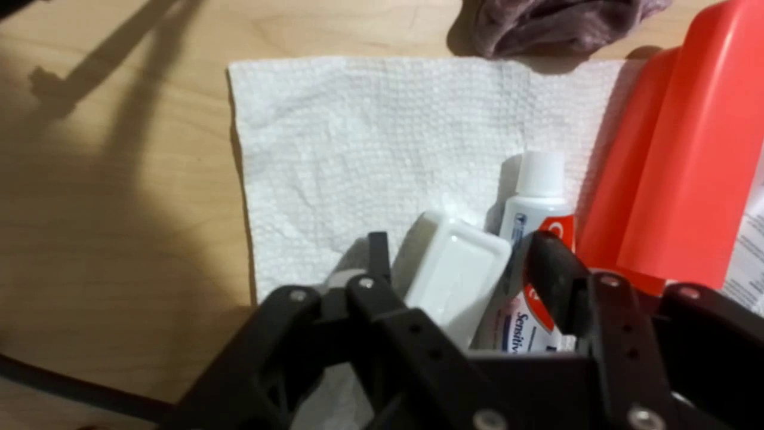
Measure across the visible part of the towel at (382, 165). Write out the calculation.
Real size ≈ 14.9 cm
Edge pixels: (244, 182), (611, 137)
Apparent size = √((611 − 244)² + (182 − 137)²) = 370 px
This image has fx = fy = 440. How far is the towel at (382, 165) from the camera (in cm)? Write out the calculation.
Depth = focal length × real size ÷ apparent size = 440 × 14.9 ÷ 370 = 17.7 cm
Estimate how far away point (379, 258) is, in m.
0.14
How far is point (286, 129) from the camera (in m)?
0.16
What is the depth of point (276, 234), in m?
0.16
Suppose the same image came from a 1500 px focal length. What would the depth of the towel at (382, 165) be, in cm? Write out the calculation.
Depth = focal length × real size ÷ apparent size = 1500 × 14.9 ÷ 370 = 60.4 cm
